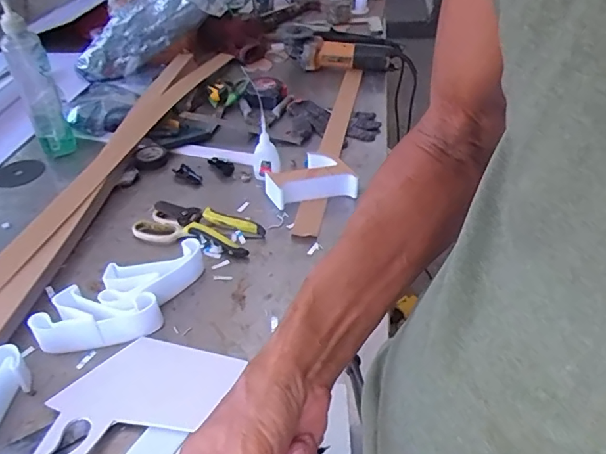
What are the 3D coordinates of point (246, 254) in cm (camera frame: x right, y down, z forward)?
(-7.8, 3.8, 66.4)

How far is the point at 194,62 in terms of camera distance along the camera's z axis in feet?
3.98

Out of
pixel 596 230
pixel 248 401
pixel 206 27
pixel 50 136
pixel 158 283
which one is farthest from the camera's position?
pixel 206 27

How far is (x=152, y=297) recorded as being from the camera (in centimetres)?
55.7

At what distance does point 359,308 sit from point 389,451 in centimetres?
9.2

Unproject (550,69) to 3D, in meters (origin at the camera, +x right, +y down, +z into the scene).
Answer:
(0.103, -0.066, 0.206)

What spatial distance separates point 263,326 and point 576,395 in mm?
399

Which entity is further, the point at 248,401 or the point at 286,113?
the point at 286,113

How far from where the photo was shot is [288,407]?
282 mm

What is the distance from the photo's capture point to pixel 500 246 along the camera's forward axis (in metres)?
0.28

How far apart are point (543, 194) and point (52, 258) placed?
0.62m

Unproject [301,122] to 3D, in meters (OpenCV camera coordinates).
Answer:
(-0.004, -0.205, 0.950)

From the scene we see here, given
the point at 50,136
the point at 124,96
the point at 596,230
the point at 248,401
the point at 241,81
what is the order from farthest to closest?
the point at 241,81 → the point at 124,96 → the point at 50,136 → the point at 248,401 → the point at 596,230

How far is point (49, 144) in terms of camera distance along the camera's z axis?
873 mm

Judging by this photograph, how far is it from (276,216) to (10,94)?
2.482 ft

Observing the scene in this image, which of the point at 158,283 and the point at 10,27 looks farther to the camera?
the point at 10,27

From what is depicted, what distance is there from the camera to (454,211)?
38.2 cm

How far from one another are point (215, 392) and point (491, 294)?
33.2cm

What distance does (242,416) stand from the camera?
10.79 inches

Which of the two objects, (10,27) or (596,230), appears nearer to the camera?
(596,230)

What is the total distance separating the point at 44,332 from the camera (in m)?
0.53

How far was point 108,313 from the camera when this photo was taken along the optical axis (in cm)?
53.7

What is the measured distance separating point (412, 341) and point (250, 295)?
1.097 feet
